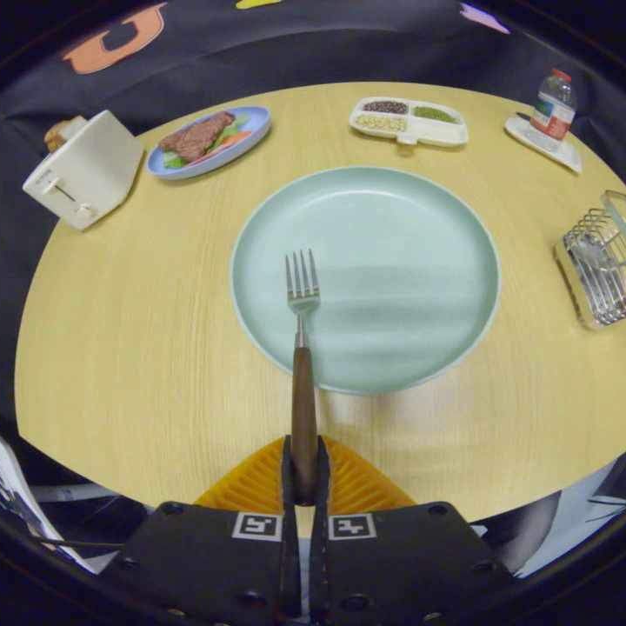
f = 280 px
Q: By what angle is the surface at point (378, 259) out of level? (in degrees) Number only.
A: 2
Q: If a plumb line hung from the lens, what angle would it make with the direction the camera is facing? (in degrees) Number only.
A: 22
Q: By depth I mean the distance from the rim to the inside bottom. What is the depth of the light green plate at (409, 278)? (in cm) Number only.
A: 2.2
